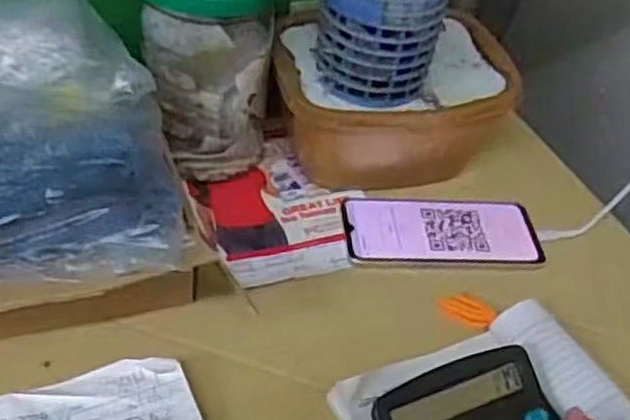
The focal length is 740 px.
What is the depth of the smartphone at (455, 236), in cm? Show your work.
Opposite edges: (344, 229), (537, 234)
Physical span across the line of sight: about 15.6 cm
Apparent span = sqrt((537 - 344)^2 + (234 - 229)^2) = 193 px
Depth = focal length * physical span / apparent span = 740 * 15.6 / 193 = 59.8 cm
